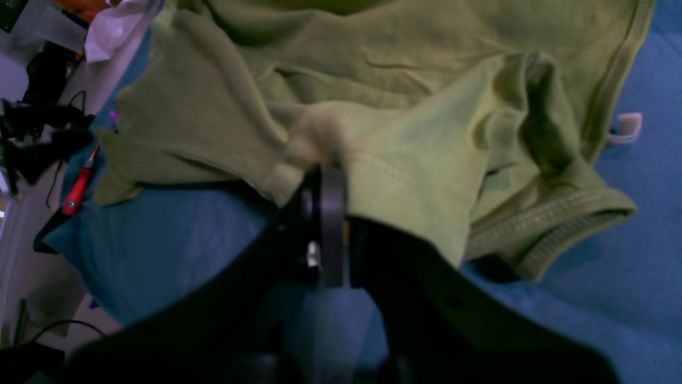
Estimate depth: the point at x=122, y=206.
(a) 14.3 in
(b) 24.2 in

a

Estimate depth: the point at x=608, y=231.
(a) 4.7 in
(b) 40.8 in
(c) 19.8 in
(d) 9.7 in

a

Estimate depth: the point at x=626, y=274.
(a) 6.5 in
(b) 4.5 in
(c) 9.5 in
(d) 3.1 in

b

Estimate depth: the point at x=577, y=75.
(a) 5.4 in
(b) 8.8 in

a

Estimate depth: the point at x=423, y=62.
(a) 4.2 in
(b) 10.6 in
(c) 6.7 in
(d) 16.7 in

c

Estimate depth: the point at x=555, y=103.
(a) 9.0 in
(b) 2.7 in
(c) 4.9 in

c

